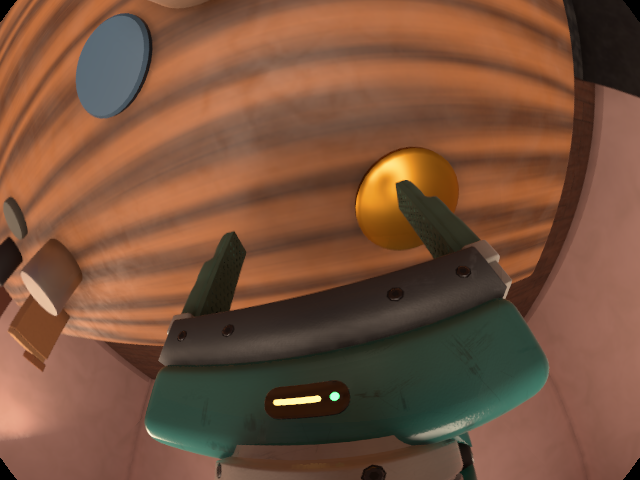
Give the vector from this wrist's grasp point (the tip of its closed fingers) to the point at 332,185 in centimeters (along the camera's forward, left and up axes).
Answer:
(3.0, -1.3, 2.9)

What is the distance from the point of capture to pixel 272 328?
0.061 m

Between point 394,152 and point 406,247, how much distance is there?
9.2 centimetres

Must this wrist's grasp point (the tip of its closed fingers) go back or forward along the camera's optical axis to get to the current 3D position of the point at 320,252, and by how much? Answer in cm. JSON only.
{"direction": "forward", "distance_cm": 6.8}

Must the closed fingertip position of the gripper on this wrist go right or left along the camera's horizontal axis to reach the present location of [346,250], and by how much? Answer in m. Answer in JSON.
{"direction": "right", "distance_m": 0.028}

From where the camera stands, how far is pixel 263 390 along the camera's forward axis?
45mm

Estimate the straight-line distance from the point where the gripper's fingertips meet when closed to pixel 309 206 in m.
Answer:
0.042

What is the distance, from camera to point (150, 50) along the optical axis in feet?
0.328

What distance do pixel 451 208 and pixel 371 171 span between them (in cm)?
8.7

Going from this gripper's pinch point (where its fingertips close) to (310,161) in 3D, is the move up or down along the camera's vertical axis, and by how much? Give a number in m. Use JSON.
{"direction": "up", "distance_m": 0.046}

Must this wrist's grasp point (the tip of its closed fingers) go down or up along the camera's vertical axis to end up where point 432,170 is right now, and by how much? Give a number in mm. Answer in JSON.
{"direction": "up", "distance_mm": 43}

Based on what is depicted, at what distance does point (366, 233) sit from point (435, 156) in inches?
3.51

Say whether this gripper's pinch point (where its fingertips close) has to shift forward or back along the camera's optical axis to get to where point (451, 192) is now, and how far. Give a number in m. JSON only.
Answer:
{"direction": "forward", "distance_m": 0.029}

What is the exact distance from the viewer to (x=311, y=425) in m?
0.036

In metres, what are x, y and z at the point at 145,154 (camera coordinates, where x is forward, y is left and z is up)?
(0.151, 0.149, 0.073)

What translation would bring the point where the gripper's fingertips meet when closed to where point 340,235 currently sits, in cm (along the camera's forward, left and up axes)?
(5.8, -2.1, -1.0)

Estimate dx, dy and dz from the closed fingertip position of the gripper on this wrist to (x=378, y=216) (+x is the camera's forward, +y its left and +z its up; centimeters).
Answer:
(3.9, -5.2, 0.6)

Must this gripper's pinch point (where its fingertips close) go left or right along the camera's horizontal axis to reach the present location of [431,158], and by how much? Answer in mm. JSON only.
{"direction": "right", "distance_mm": 91}

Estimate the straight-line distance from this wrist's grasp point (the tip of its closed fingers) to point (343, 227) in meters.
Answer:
0.058

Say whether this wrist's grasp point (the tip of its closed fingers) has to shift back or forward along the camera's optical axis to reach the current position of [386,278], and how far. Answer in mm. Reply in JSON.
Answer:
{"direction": "back", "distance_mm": 88}
